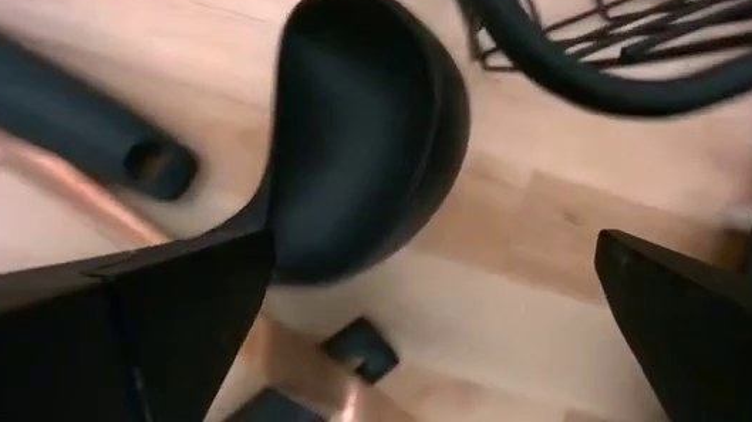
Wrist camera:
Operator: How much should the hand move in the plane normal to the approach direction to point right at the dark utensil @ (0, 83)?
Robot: Left 13.5cm; up 3.0cm.
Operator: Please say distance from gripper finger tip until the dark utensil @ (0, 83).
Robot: 14.7cm.
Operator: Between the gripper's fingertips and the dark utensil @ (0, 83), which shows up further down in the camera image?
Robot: The gripper's fingertips.
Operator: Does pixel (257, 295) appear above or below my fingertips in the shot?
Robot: Below.
